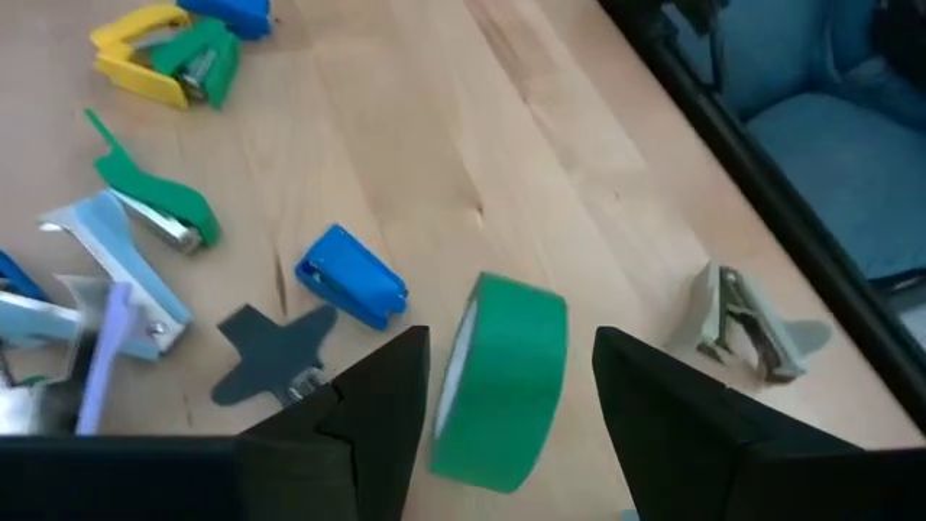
(1) If someone viewed this photo upside down, would the green tape roll at (507, 368) look higher than the blue stapler at (342, 272) to them?
Solution: yes
(2) If the image is covered over from the top downward, is the blue stapler at (342, 272) hidden before the green tape roll at (507, 368)?
Solution: yes
(3) An arrow in the image starts at the green tape roll at (507, 368) and ends at the blue stapler at (342, 272). Ignoring vertical movement, which way does it point, right or left?
Solution: left
